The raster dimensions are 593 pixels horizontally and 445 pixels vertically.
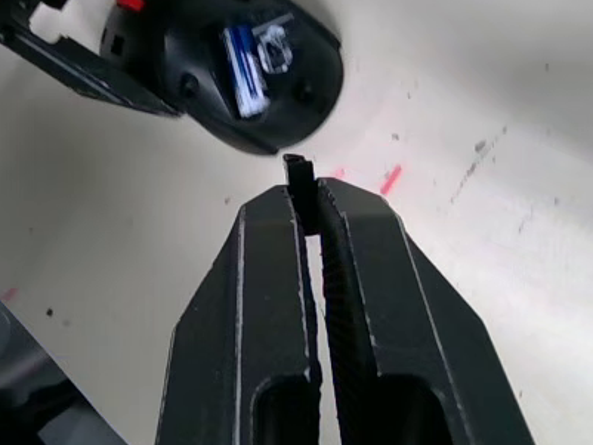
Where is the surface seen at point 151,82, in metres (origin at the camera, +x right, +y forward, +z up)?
(-0.057, 0.217, 0.055)

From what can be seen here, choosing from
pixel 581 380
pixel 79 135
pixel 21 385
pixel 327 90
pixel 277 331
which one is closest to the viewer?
pixel 277 331

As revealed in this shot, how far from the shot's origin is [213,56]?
0.677ft

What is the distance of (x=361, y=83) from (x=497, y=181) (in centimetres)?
6.0

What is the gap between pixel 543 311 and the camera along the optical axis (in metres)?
0.184

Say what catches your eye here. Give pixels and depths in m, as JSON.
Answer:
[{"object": "receiver", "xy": [295, 169], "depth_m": 0.100}]

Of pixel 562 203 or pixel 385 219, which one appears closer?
pixel 385 219

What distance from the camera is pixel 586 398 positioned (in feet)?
0.583

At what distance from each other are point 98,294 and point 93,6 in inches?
5.29

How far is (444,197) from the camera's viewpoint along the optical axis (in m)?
0.198

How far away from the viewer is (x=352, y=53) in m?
0.217

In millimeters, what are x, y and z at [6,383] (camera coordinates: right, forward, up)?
(-203, 398, -113)

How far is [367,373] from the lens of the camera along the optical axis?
64 mm

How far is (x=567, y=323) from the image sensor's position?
18.2 centimetres

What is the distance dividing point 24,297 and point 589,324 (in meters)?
0.215

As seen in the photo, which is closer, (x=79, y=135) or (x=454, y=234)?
(x=454, y=234)

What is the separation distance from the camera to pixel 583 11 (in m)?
0.192

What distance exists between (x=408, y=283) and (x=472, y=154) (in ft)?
0.447
